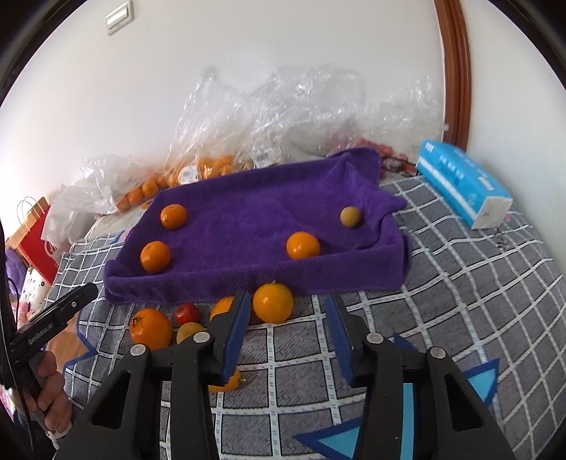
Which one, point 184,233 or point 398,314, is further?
point 184,233

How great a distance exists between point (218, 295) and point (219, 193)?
0.199 metres

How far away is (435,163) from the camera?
25.7cm

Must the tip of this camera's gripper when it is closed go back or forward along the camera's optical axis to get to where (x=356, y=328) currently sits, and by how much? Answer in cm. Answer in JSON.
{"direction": "back", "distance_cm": 4.7}

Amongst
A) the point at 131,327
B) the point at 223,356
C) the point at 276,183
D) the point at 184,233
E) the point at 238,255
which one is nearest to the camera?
the point at 223,356

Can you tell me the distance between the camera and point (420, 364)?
0.200ft

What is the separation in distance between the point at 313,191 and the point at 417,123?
283mm

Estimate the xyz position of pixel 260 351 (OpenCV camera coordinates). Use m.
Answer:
(-0.022, 0.089, 0.160)

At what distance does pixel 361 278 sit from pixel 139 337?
20.3 centimetres

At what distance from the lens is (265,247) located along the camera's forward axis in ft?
0.798

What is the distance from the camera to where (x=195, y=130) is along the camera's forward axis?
37.0 centimetres

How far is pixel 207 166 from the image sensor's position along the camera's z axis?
379 mm

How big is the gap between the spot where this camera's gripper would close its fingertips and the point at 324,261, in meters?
0.058

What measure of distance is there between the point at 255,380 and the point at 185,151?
0.425 metres

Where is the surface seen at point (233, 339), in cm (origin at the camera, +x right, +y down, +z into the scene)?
(-2.1, 3.8, 7.7)

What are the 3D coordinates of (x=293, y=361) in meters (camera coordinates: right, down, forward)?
(0.004, 0.092, 0.149)

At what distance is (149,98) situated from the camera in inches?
14.07

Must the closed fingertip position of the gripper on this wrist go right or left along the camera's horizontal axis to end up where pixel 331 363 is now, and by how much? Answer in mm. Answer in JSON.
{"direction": "right", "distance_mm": 32}

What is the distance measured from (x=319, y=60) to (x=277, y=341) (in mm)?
501

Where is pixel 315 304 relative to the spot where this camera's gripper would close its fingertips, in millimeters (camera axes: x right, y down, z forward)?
(23, 20, 57)

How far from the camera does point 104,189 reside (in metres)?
0.294

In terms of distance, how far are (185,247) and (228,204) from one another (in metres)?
0.098

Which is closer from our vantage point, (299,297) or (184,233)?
(299,297)

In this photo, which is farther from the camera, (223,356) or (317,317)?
(317,317)

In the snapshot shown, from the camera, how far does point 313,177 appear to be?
0.326m

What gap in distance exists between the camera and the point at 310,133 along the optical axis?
0.328 metres

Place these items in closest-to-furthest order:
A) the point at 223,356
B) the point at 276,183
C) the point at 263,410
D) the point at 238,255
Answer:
the point at 223,356
the point at 263,410
the point at 238,255
the point at 276,183
